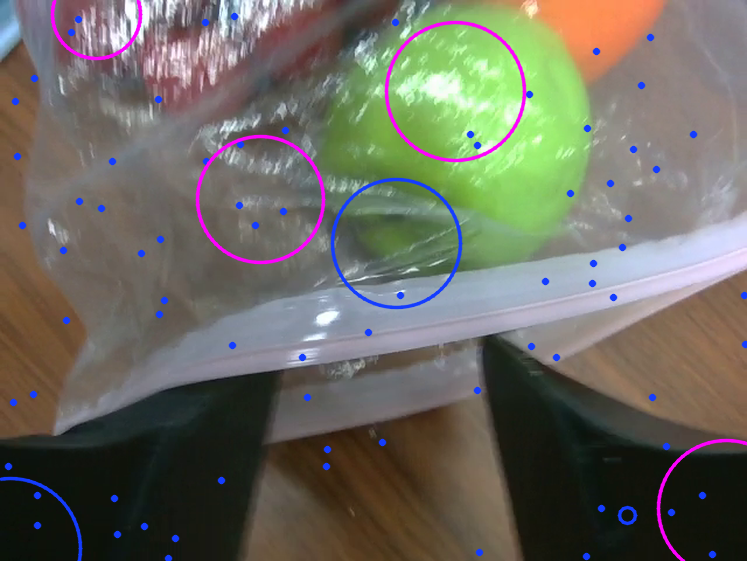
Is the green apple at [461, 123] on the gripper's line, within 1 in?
no

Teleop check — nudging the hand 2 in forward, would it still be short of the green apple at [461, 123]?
no

